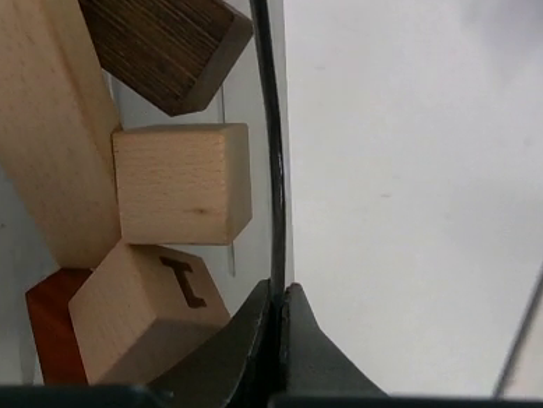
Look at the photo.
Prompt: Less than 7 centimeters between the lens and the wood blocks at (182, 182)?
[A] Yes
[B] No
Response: [B] No

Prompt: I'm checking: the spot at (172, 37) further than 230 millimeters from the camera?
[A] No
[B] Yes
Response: [A] No

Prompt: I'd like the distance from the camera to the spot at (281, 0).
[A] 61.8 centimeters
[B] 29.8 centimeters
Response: [B] 29.8 centimeters

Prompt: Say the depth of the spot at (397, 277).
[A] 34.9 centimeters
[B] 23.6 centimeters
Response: [A] 34.9 centimeters

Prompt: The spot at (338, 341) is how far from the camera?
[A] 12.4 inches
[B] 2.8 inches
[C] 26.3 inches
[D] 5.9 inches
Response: [A] 12.4 inches

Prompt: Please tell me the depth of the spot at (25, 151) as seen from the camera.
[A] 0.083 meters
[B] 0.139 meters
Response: [B] 0.139 meters

